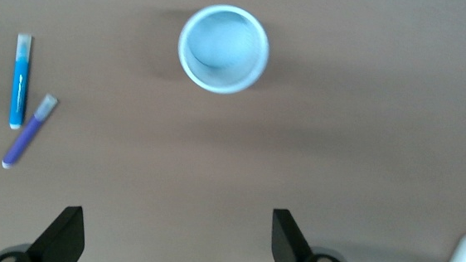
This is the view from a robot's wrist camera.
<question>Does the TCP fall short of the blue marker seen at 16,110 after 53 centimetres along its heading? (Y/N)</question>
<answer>N</answer>
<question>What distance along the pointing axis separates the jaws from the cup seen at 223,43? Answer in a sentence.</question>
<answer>The axial distance from the jaws to the cup seen at 223,43 is 27.1 centimetres.</answer>
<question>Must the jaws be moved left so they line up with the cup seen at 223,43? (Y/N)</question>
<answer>N</answer>
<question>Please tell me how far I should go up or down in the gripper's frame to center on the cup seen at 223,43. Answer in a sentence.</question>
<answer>The TCP, moving up or down in the gripper's own frame to center on the cup seen at 223,43, needs to go 10.2 centimetres up.</answer>
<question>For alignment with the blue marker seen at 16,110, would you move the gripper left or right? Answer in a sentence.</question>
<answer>From the hand's current position, the blue marker seen at 16,110 is to the left.</answer>
